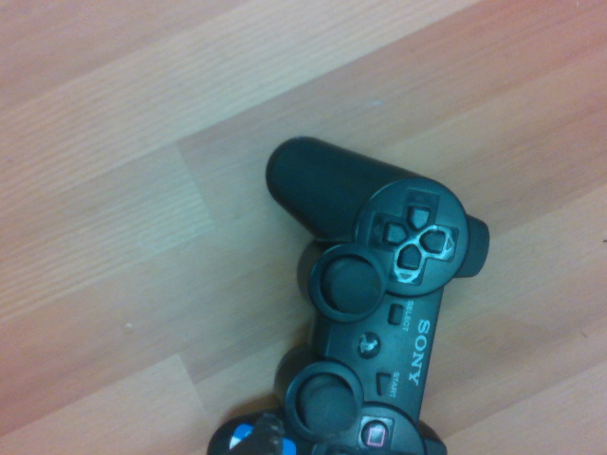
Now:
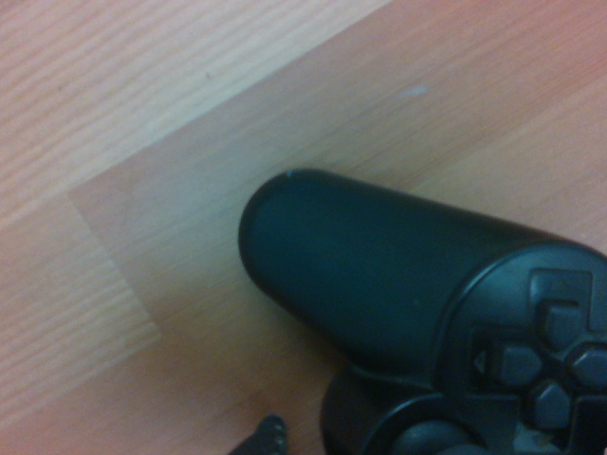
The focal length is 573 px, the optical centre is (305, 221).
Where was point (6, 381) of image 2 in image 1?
[127, 242]
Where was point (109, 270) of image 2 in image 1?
[192, 186]
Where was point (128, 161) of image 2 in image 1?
[210, 127]
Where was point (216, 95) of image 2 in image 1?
[262, 95]
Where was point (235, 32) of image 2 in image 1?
[276, 63]
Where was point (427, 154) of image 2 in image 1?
[378, 140]
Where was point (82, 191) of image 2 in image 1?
[183, 141]
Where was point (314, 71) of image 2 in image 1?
[317, 88]
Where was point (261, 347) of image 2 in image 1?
[271, 241]
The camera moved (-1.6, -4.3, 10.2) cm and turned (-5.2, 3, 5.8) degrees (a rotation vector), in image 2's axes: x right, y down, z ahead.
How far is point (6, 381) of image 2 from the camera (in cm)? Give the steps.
Match in image 1: (127, 242)
Lens distortion: small
Corrected for the turn = (127, 242) rotated by (5.2, -3, -5.8) degrees = (94, 210)
Disparity in y = 210 - 381 = -171 px
Pixels from centre = 210 - 221 = -11 px
Depth = (focal length * move down - pixels from centre * move ahead) / disparity = (573 * (-4.3) - (-11) * 10.2) / (-171) = (-2463.9 - (-112.2)) / (-171) = -2351.7 / (-171) = 13.8 cm
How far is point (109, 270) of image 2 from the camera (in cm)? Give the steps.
Match in image 1: (192, 186)
Lens distortion: small
Corrected for the turn = (192, 186) rotated by (5.2, -3, -5.8) degrees = (154, 146)
Disparity in y = 146 - 270 = -124 px
Pixels from centre = 146 - 221 = -75 px
Depth = (focal length * move down - pixels from centre * move ahead) / disparity = (573 * (-4.3) - (-75) * 10.2) / (-124) = (-2463.9 - (-765)) / (-124) = -1698.9 / (-124) = 13.7 cm
